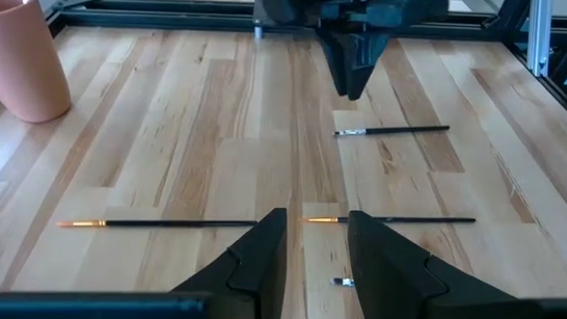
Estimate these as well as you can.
If the thin dark-handled paintbrush @ (431,128) were shoved to the left across the picture, would it head toward the middle or the edge?
the middle
Suppose the image is mirrored so that its left and right trade places. Is the thin black paintbrush @ (448,219) then on the left or right side?
left
Measuring sideways from the thin dark-handled paintbrush @ (431,128), which edge of the frame, left or right, could a ruler reach in the shortest distance?
right
